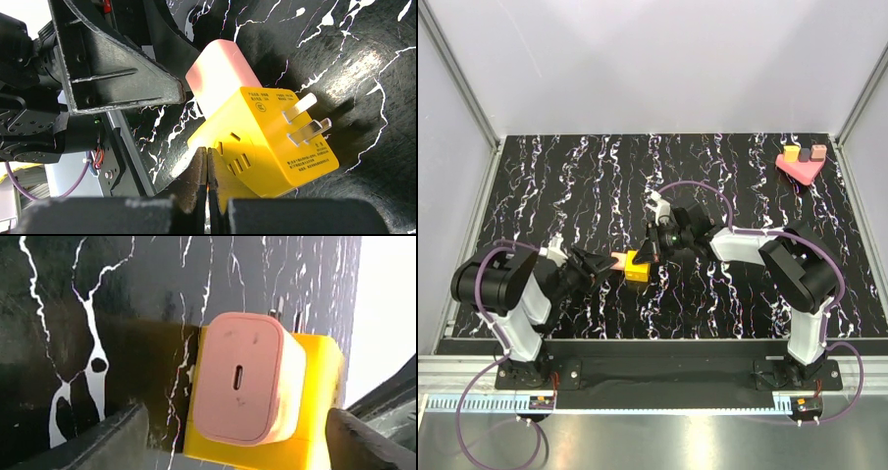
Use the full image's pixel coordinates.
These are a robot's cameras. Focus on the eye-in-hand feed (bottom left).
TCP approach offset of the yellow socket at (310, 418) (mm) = 11
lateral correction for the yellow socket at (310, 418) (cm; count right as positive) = 2.9
